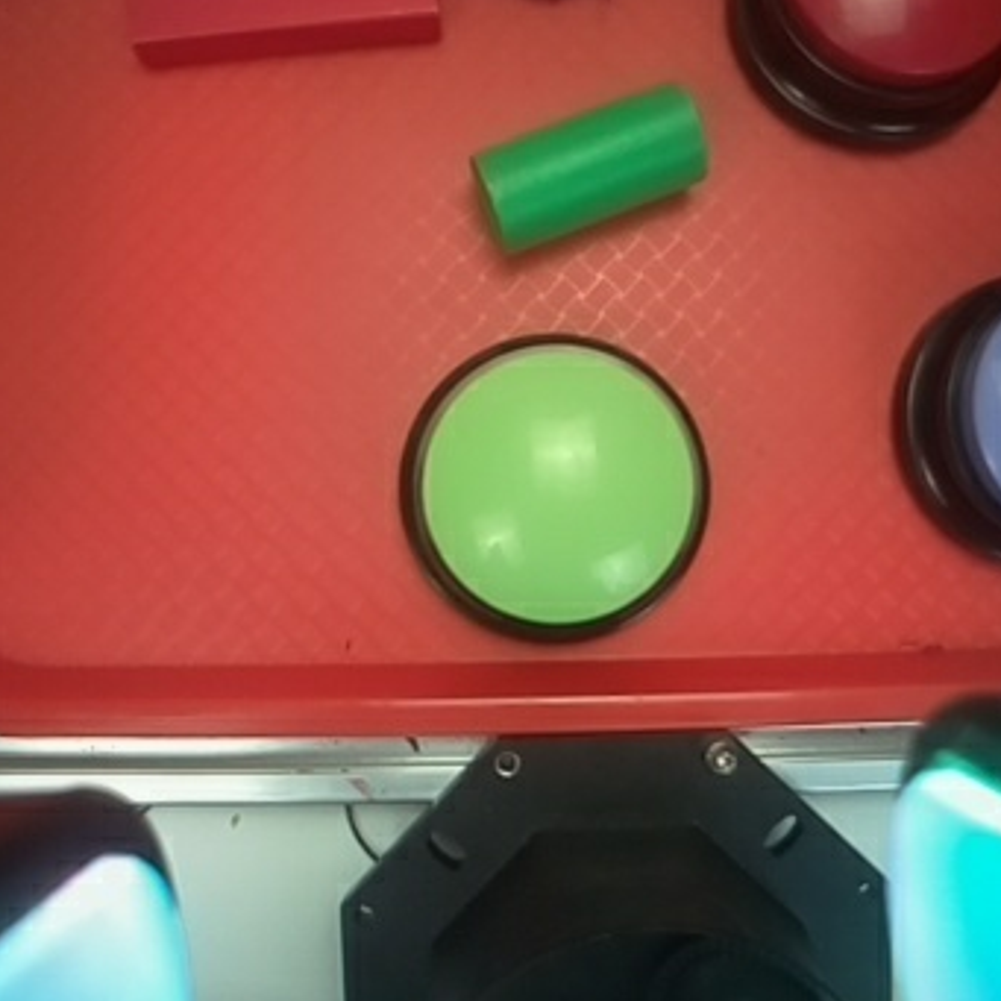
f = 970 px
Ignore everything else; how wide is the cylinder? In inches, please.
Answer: 1.1 inches
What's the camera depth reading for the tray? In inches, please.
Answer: 11.0 inches
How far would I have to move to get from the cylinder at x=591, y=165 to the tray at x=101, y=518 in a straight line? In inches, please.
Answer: 6.8 inches
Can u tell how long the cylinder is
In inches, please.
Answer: 2.5 inches
